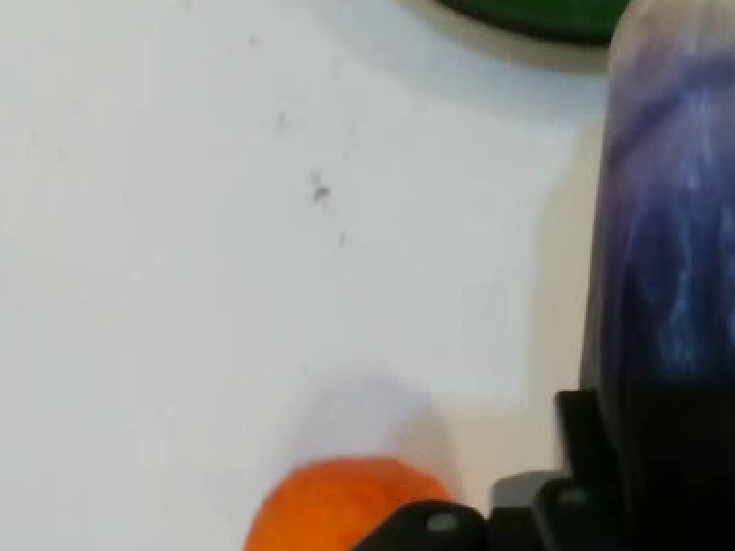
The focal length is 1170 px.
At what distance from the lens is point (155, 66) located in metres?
0.421

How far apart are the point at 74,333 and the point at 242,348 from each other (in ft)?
0.204

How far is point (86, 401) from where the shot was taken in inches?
15.96

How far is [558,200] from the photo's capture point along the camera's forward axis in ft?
1.199

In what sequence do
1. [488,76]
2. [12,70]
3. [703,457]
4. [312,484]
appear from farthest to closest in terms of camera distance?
[12,70] → [488,76] → [312,484] → [703,457]

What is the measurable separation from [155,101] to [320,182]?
70 millimetres

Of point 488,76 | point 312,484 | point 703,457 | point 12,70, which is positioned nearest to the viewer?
point 703,457

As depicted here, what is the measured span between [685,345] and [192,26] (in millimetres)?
305

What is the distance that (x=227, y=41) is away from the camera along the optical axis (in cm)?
41.4

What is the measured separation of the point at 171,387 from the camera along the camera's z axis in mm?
396

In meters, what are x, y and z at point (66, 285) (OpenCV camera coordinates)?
(-0.103, 0.003, 0.416)

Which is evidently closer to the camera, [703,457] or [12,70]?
[703,457]

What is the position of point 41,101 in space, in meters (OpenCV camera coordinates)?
(-0.116, -0.063, 0.433)

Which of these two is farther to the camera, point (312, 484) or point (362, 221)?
point (362, 221)

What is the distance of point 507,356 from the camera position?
0.362 metres

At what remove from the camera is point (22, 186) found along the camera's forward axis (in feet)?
1.407

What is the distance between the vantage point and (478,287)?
14.52 inches

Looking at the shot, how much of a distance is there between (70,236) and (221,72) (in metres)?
0.078

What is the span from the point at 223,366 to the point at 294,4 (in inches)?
5.00

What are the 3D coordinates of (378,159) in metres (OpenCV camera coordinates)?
(0.003, -0.039, 0.388)

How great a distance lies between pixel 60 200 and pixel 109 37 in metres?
0.061

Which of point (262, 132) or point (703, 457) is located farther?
point (262, 132)

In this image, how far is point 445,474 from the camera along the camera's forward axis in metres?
0.361
